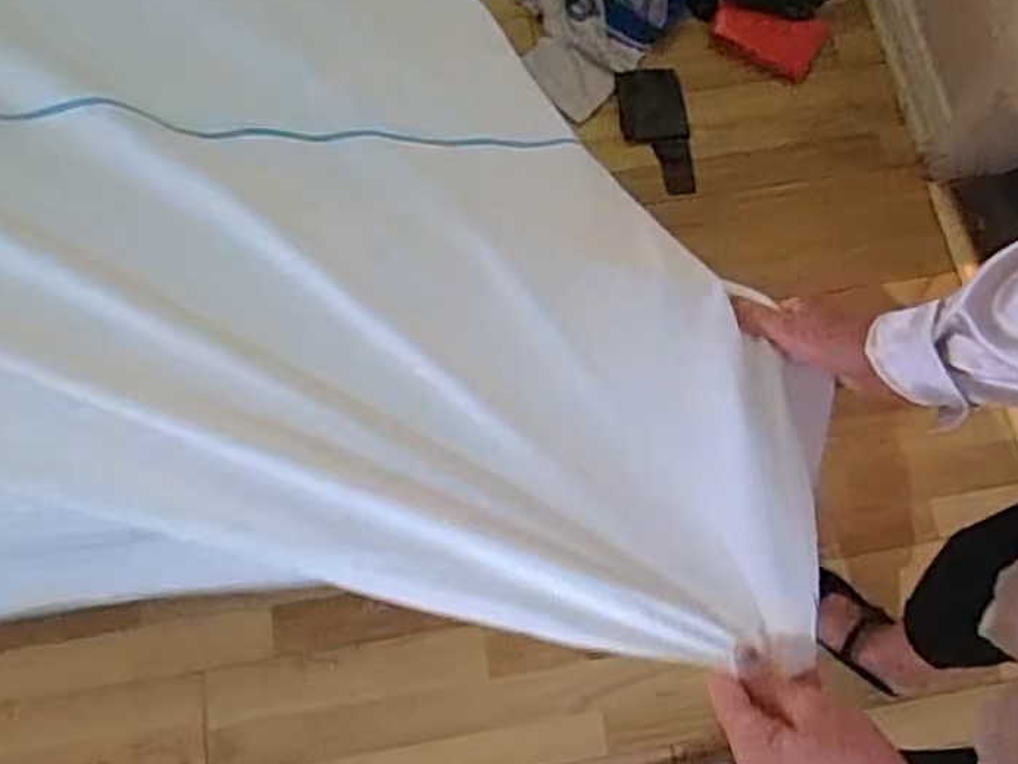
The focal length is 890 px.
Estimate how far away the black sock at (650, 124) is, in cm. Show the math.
Edges: (650, 68), (669, 195)
True size ≈ 20.7 cm
Apparent size = √((669 - 650)² + (195 - 68)²) = 128 px
Depth = focal length × true size / apparent size = 890 × 20.7 / 128 = 143.9 cm
